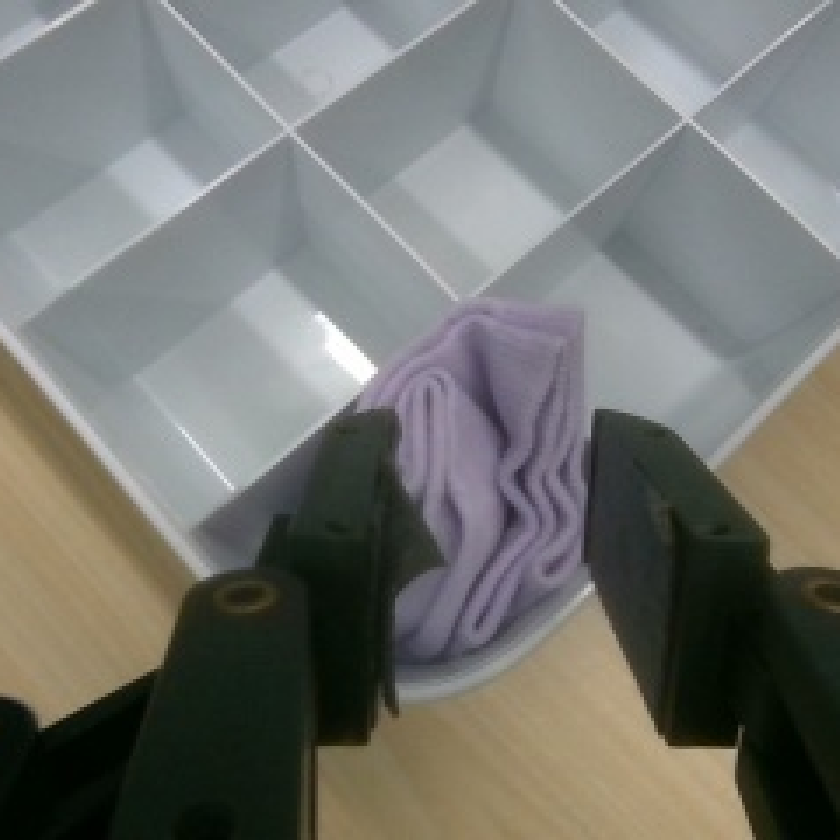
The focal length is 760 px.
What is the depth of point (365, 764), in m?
0.201
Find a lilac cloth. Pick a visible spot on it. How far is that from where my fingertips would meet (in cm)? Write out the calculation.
Where the fingertips would meet: pixel (482, 464), depth ≈ 11.2 cm
Lilac cloth: pixel (481, 386), depth ≈ 16.1 cm
Forward = object depth - fingertip depth = 16.1 - 11.2 = 4.9 cm
Right of the fingertips ≈ 0.4 cm
Down from the fingertips ≈ -1.4 cm
Distance = √(forward² + right² + down²) = √(4.9² + 0.4² + (-1.4)²) = 5.1 cm
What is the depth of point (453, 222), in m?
0.239
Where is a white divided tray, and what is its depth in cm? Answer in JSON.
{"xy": [236, 120], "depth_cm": 20.7}
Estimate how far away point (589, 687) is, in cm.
20.9
